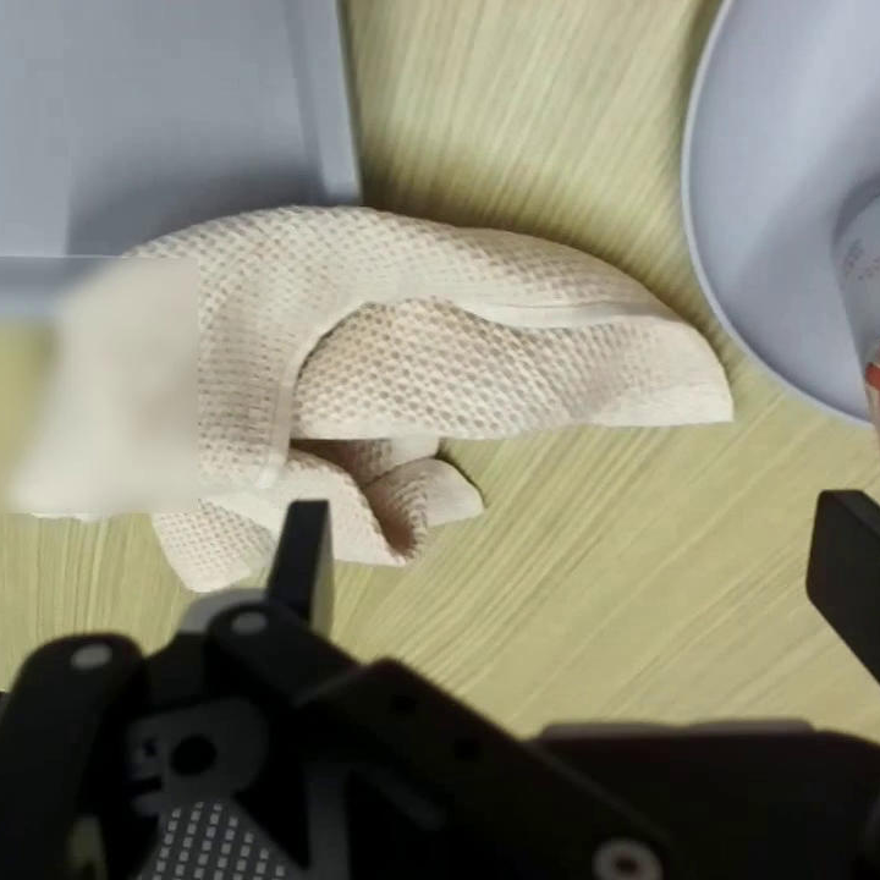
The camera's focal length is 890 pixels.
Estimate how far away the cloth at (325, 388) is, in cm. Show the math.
Actual size ≈ 24.5 cm
Opposite edges: (37, 426), (703, 339)
Size in the image = √((703 - 37)² + (426 - 339)²) = 672 px
Depth = focal length · actual size / size in the image = 890 · 24.5 / 672 = 32.4 cm
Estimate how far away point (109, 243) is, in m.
0.339
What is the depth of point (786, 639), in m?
0.477
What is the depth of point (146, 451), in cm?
31.2
